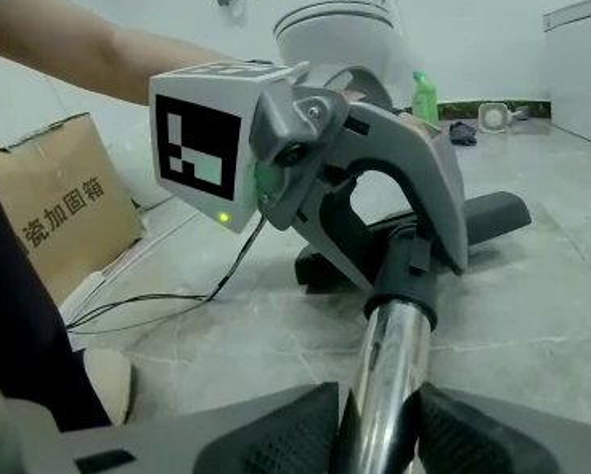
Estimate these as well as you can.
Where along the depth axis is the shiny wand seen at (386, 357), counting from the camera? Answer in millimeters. Approx. 89 millimeters
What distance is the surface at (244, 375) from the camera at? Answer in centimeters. Approx. 21.0 centimeters
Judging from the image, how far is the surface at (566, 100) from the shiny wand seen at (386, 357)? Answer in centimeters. Approx. 118.5 centimeters
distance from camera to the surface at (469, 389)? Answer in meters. Approx. 0.115 meters
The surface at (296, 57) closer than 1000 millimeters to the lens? Yes
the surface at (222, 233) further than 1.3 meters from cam No
